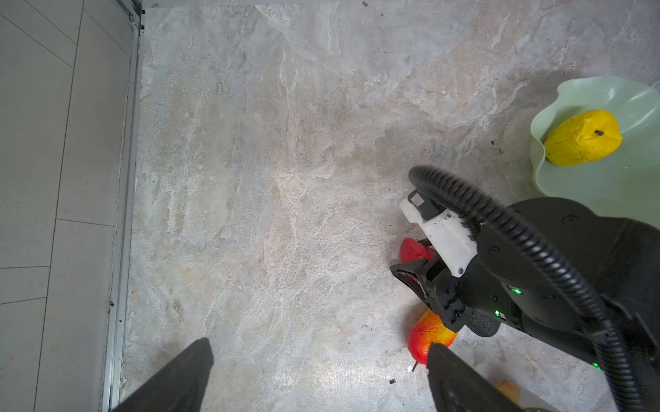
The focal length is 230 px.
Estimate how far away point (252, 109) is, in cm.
37.3
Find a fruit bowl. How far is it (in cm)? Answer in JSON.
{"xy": [590, 181], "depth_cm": 36.9}
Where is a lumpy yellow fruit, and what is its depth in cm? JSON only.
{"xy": [585, 138], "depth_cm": 33.8}
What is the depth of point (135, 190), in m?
0.356
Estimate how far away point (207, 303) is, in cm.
33.5
